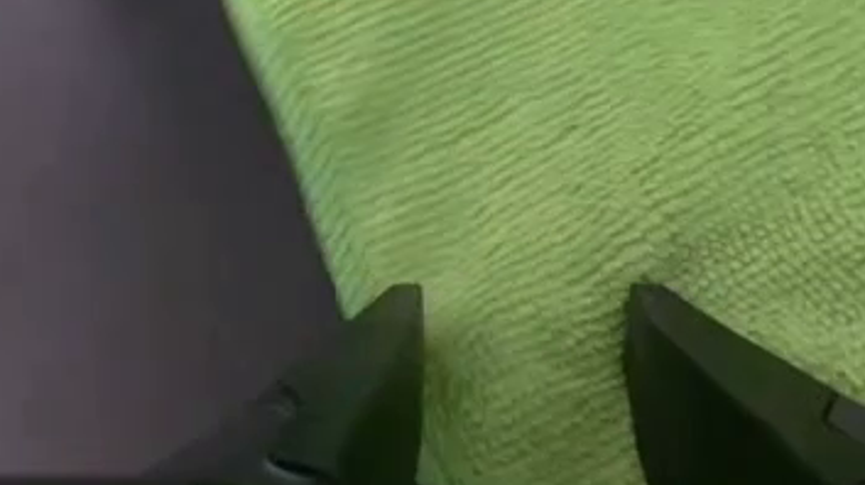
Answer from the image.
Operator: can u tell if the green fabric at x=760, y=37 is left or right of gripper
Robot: The green fabric at x=760, y=37 lies to the gripper's right.
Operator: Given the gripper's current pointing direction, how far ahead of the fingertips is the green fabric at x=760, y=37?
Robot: Measured along the approach axis, the fingertips are short of the green fabric at x=760, y=37 by 1 inch.
